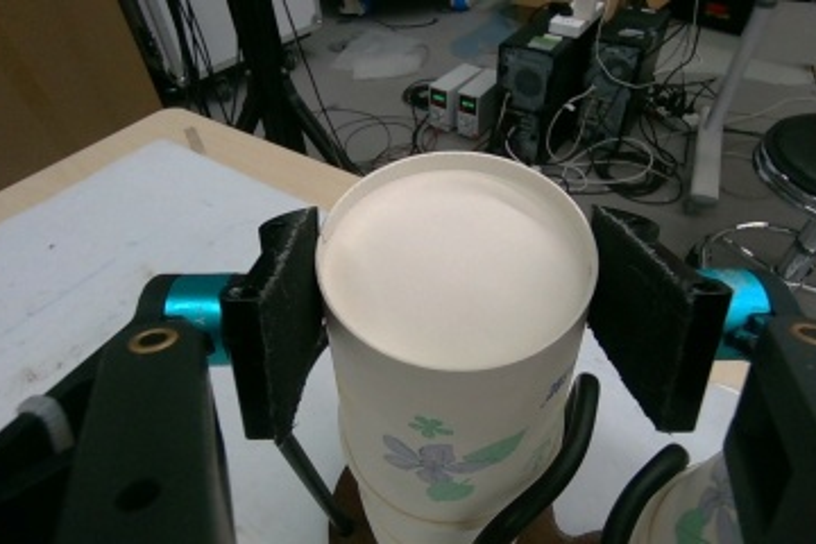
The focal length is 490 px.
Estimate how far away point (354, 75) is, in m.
2.143
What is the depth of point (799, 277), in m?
1.035
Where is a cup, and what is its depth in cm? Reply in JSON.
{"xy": [456, 261], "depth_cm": 9.7}
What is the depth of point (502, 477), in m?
0.111
